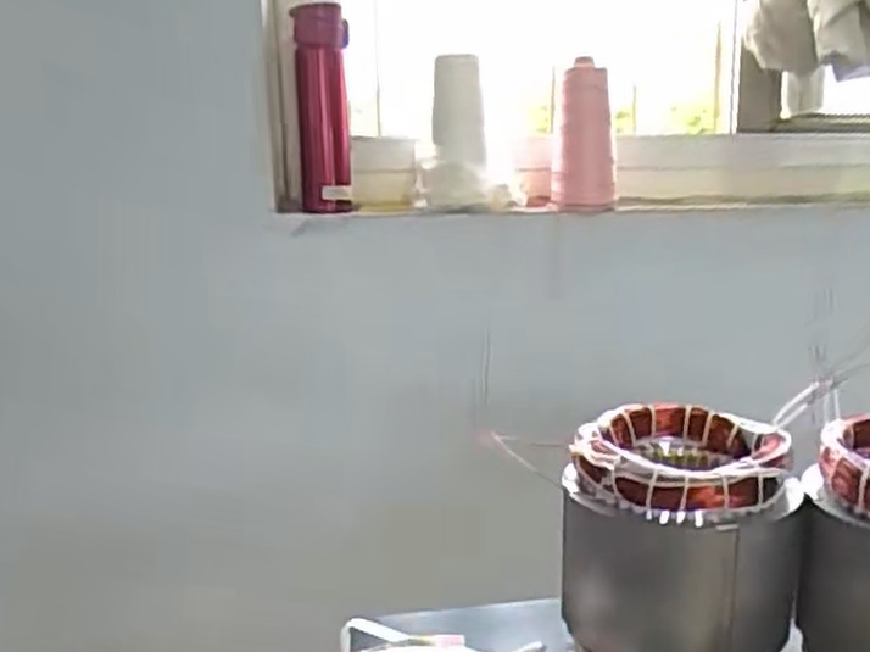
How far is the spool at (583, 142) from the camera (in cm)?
107.2
